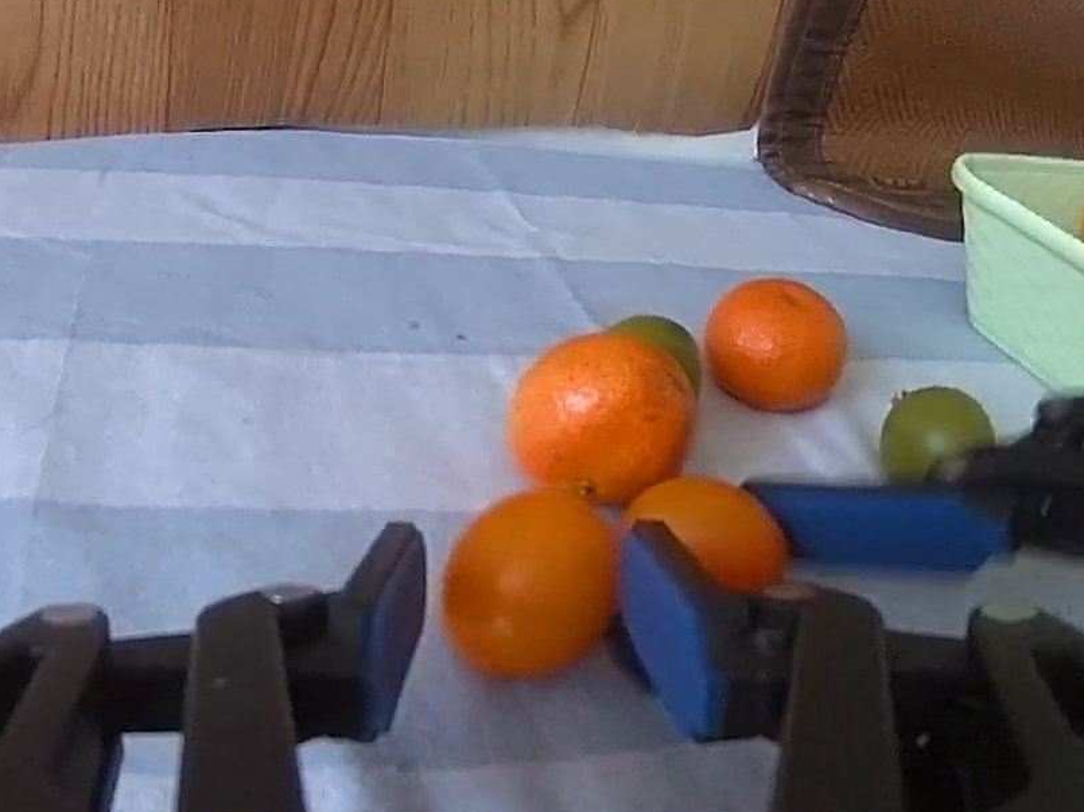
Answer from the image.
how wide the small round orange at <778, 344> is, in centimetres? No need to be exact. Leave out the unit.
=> 4
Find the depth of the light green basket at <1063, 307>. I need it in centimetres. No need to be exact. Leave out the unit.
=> 29
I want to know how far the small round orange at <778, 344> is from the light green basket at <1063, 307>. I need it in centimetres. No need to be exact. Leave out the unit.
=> 11
